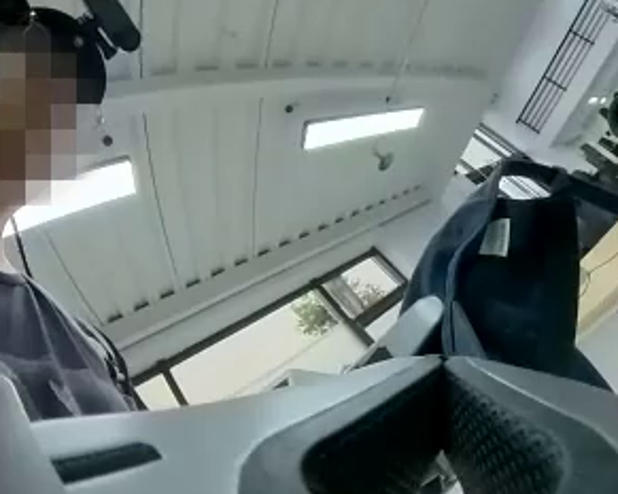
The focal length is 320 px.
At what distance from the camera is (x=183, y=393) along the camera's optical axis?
9.579 ft

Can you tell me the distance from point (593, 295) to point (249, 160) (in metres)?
2.26

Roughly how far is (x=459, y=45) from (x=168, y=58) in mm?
2499

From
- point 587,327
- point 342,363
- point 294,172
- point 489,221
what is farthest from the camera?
point 342,363

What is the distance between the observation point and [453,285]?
0.642ft

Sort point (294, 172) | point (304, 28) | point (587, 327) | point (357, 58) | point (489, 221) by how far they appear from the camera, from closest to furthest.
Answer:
point (489, 221) → point (587, 327) → point (304, 28) → point (357, 58) → point (294, 172)

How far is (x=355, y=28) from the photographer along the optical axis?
1.94m

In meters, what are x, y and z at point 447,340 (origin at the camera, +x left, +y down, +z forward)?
(-0.081, 0.061, 0.186)

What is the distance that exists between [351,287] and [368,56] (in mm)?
2416

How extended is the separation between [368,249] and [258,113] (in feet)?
7.56

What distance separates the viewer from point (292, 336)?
11.065ft

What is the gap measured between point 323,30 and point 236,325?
2698mm

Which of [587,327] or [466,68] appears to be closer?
[587,327]

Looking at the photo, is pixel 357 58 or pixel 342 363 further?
pixel 342 363

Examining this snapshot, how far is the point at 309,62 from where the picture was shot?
1999 millimetres

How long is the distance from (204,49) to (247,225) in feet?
4.99

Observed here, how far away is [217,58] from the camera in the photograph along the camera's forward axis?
1.71m

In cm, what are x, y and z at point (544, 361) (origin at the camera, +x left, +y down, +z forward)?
(-15.6, 8.9, 18.0)

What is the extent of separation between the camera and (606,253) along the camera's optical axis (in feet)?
3.22

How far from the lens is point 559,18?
298.0cm

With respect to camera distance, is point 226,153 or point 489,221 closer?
point 489,221

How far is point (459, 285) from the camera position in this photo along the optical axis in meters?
0.20

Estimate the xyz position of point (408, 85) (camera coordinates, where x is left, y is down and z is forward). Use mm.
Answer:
(-771, -1388, 2461)
